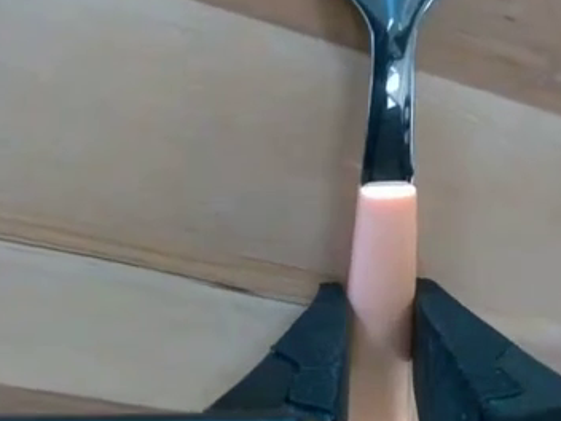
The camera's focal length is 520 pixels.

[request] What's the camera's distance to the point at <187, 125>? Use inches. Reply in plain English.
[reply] I'd estimate 3.8 inches.
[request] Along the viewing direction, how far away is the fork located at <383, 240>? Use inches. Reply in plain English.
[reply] That's 3.7 inches.
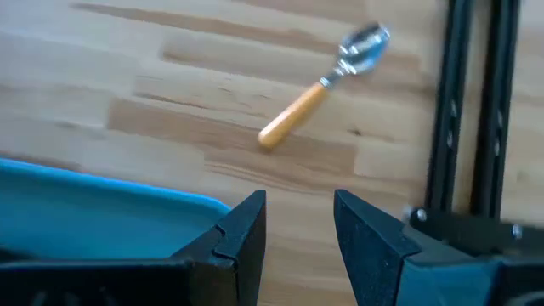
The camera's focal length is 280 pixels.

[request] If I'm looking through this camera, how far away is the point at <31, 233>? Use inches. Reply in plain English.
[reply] Looks like 11.8 inches.
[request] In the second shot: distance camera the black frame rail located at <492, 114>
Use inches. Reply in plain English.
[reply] Looks like 12.5 inches.
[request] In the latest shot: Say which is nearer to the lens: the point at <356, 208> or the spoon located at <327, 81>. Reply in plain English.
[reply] The point at <356, 208>, I think.
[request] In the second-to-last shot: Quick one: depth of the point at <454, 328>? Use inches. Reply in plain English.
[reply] Close to 3.2 inches.
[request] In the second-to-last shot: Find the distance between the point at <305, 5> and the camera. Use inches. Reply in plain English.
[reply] Somewhere near 3.5 inches.
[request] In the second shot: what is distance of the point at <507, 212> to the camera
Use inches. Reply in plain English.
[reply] Somewhere near 12.5 inches.
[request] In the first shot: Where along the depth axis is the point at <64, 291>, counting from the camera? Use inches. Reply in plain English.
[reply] I'd say 4.3 inches.
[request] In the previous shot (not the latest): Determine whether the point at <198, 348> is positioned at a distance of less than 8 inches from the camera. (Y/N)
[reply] Y.
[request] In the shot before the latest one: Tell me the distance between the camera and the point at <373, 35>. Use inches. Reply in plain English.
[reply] Roughly 3.3 inches from the viewpoint.
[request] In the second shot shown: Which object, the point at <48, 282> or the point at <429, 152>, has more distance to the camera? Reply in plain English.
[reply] The point at <429, 152> is the farther one.
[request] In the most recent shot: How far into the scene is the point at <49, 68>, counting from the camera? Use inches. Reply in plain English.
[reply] It's roughly 12.5 inches from the lens.
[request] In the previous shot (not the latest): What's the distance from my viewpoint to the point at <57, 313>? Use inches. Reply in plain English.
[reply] About 4.4 inches from the camera.
